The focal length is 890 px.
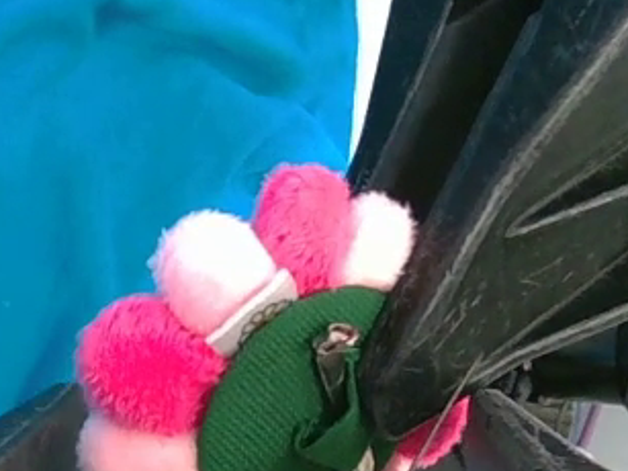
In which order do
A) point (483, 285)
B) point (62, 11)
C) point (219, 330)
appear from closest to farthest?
point (219, 330)
point (483, 285)
point (62, 11)

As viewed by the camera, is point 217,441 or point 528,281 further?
point 528,281

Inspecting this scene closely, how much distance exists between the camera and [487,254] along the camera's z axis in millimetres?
134

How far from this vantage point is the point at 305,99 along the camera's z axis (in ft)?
1.133

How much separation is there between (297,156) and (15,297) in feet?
0.396

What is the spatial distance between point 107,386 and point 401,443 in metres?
0.053

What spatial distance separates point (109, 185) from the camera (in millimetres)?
274

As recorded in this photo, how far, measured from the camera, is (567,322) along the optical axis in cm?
15.1

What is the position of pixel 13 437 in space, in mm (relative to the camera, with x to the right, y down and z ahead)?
(-39, 26, 113)

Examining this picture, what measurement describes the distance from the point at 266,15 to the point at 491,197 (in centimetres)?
21.8

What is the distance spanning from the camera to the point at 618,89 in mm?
141

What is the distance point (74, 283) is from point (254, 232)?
157 mm

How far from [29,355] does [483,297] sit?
0.518 feet

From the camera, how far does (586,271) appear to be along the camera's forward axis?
0.154m

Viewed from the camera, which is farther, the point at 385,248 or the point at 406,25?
the point at 406,25

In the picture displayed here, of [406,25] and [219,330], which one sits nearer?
[219,330]

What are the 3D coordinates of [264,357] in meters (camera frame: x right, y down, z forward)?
(-0.007, 0.017, 0.121)

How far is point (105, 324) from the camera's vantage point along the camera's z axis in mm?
114

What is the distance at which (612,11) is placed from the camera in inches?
4.92

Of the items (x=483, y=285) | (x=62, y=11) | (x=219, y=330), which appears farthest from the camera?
(x=62, y=11)

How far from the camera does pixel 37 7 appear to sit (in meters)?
0.248

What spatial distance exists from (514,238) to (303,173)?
0.122ft

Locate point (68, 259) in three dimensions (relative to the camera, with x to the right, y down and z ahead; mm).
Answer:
(-72, 7, 261)
